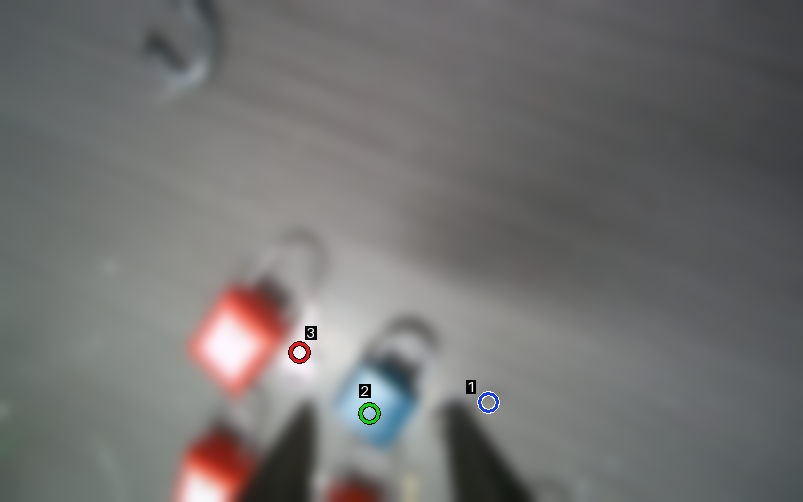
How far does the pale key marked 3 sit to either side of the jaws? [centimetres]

left by 5.0

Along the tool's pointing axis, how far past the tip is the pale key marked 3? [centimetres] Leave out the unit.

6.6

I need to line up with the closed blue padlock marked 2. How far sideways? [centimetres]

left by 0.7

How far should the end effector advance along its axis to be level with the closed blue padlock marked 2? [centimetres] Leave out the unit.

3.9

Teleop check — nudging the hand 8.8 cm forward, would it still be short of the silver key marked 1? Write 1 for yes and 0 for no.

0

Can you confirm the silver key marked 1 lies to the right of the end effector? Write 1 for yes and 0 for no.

1

